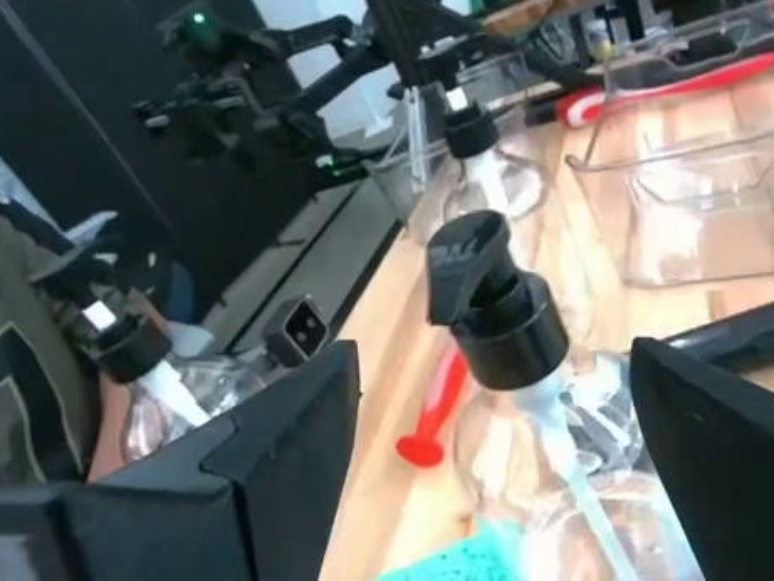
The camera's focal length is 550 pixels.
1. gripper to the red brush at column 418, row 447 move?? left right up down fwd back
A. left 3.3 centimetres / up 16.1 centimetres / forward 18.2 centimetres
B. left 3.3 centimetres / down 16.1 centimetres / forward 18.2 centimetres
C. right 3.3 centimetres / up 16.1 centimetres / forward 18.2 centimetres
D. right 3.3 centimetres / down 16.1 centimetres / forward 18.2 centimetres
B
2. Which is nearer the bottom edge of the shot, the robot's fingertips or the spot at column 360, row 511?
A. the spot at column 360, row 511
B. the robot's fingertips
A
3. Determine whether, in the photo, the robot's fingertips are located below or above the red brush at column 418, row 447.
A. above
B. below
A
